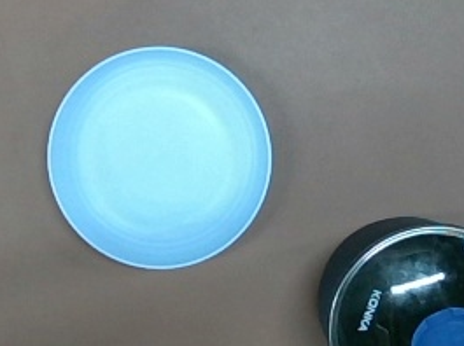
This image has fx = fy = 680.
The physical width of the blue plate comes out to 20.0 centimetres.
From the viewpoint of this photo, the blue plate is 62.8 centimetres away.
